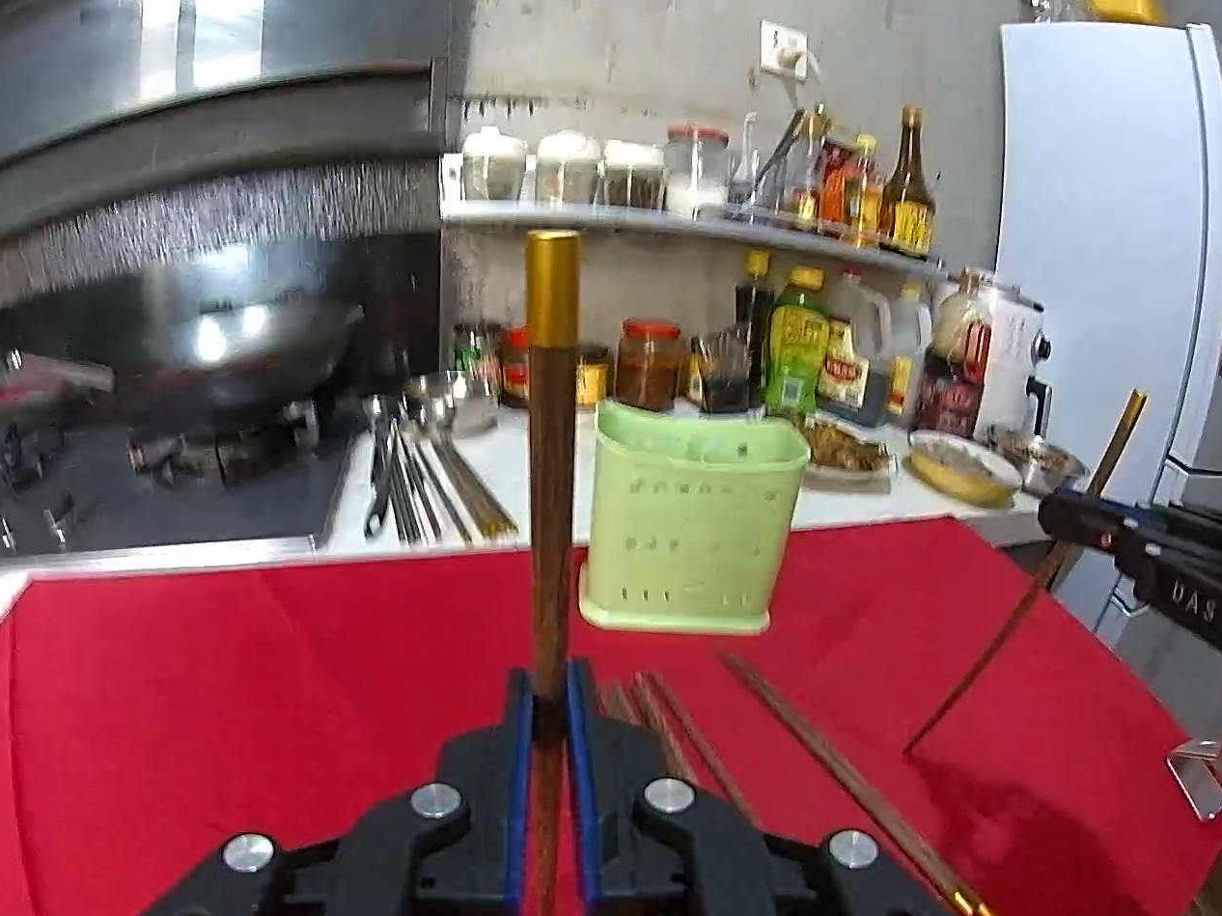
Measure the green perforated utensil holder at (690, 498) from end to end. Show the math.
Physical size: about 15.6 cm
Endpoints: (683, 631), (704, 419)
Size in the image = sqrt((704 - 683)^2 + (631 - 419)^2) = 213 px
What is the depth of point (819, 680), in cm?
36.5
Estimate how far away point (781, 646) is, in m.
0.396
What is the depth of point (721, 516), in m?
0.369
